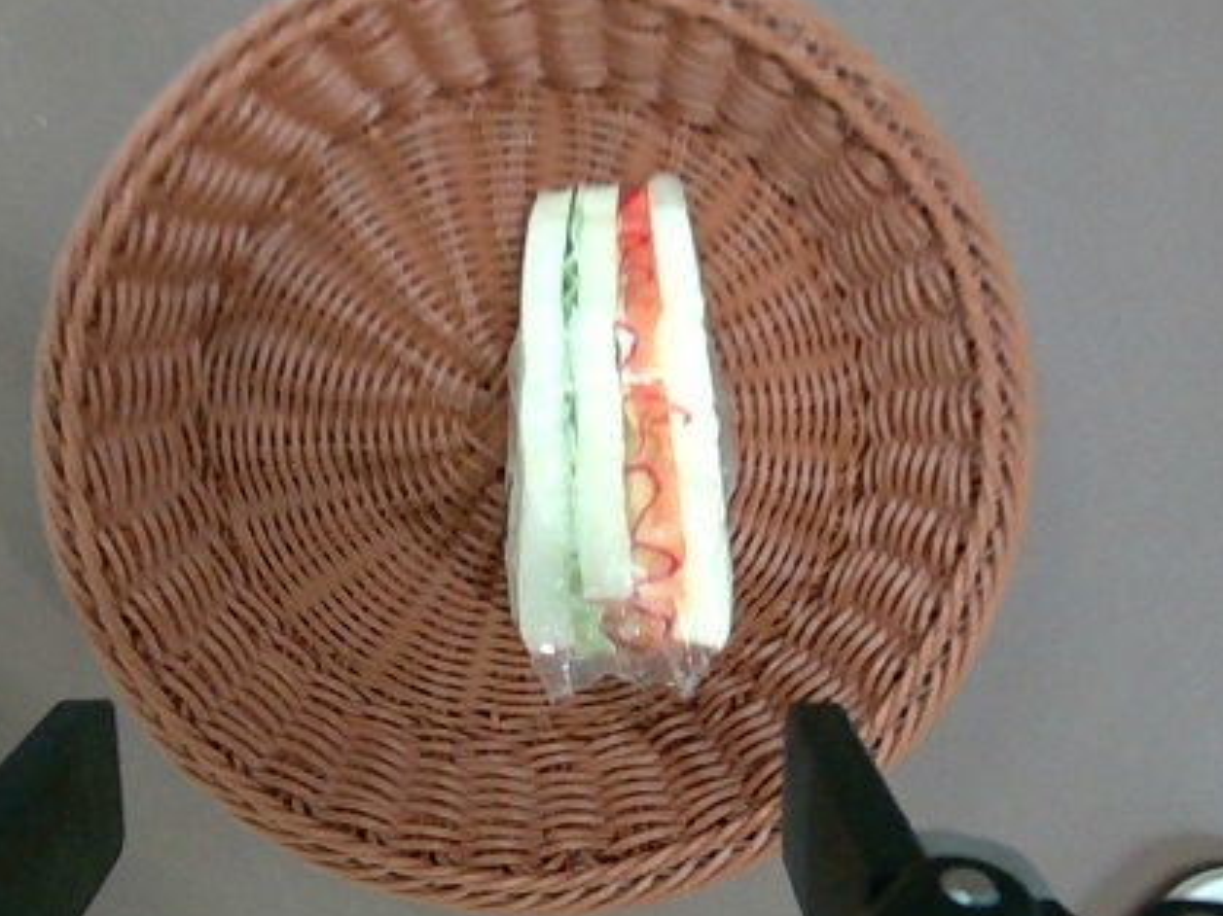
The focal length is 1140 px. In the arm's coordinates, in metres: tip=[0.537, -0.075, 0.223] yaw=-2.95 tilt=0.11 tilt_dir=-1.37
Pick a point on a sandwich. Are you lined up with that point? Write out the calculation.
Sandwich: at (617, 433)
Spot straight below the gripper: (499, 512)
Error right in the image: about 0.031 m
Error up in the image: about 0.025 m
Image right, in the arm's axes = (cos(yaw), sin(yaw)) = (cos(-2.95), sin(-2.95)) = (-0.982, -0.190)
Image up, in the arm's axes = (-sin(yaw), cos(yaw)) = (0.190, -0.982)
Move = error right * image right + error up * image up = 0.031 * (-0.982, -0.190) + 0.025 * (0.190, -0.982) = (-0.026, -0.030) m
Goal = tip + move = (0.537, -0.075) + (-0.026, -0.030) = (0.511, -0.105) m
Length of the move = sqrt((-0.026)^2 + (-0.030)^2) = 0.040 m
Lined up (within 0.02 m)? 0.040 >= 0.02, so no
